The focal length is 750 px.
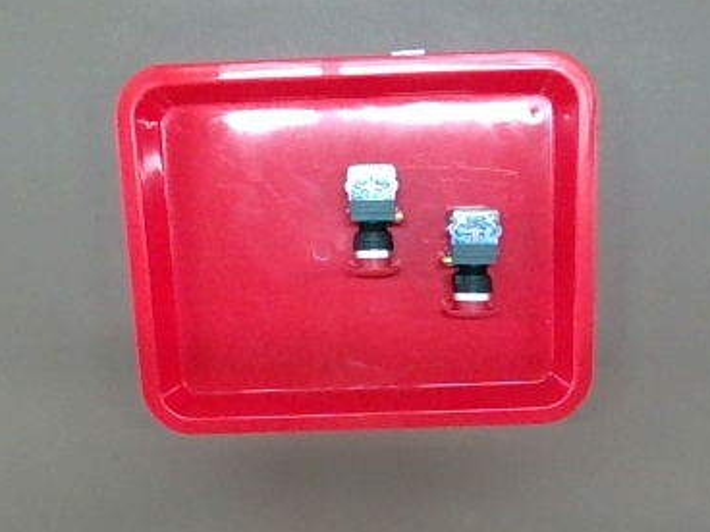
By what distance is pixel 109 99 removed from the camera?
559mm

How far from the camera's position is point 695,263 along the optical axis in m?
0.560

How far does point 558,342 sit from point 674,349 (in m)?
0.093

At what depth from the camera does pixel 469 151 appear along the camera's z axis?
1.821 feet

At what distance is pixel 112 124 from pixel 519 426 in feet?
1.253

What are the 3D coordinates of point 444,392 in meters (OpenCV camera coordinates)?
(0.069, 0.097, 0.567)

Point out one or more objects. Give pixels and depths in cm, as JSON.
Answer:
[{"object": "red tray", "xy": [164, 257], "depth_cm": 56.0}]

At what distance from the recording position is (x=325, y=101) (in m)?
0.554

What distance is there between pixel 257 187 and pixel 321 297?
0.094 metres

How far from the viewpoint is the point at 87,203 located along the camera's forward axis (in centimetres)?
56.6

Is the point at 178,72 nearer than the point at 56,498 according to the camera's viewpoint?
Yes

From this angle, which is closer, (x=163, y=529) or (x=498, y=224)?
(x=498, y=224)

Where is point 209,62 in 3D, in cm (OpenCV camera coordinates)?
(-10.4, -14.5, 55.5)

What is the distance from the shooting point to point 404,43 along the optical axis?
1.806ft

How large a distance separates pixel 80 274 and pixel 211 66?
0.607ft

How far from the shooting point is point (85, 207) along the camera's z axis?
1.859 feet

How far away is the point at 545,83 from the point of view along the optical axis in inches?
21.22
